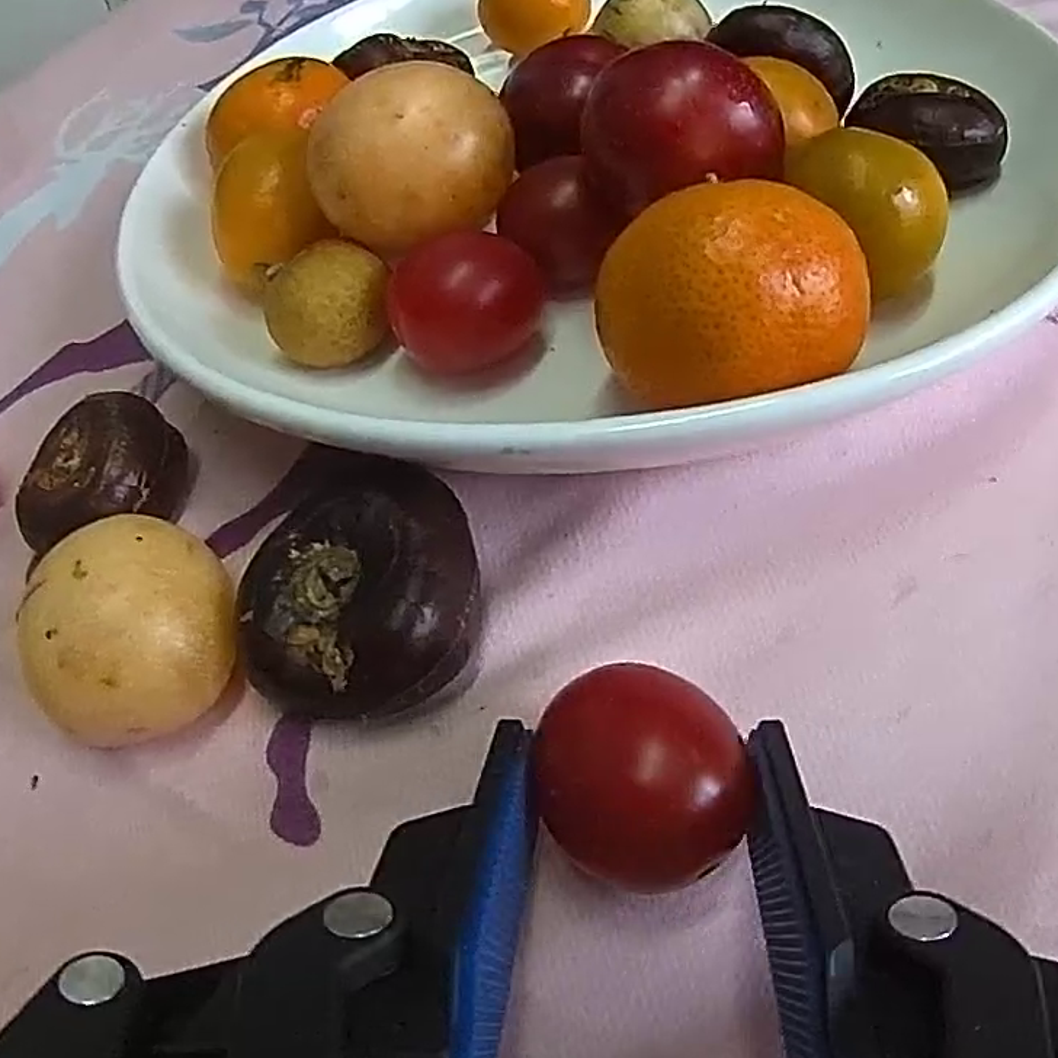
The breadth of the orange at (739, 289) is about 5 centimeters.
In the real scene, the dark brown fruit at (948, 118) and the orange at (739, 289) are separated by 10 centimeters, point to point.
